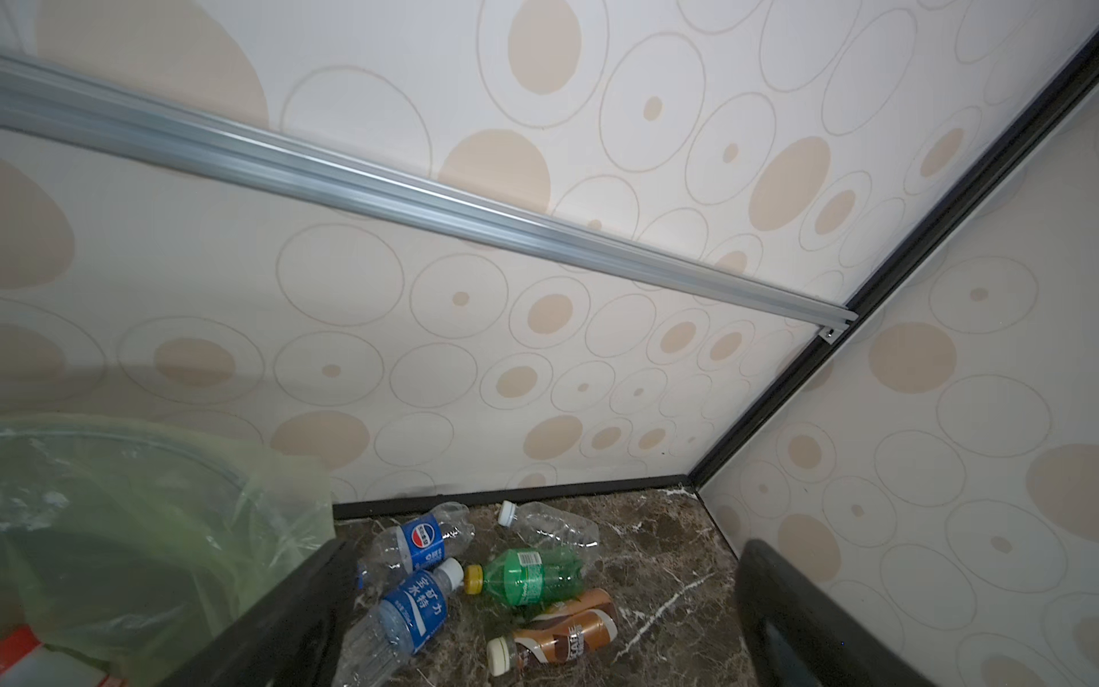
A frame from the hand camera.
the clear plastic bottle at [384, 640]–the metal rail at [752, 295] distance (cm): 56.9
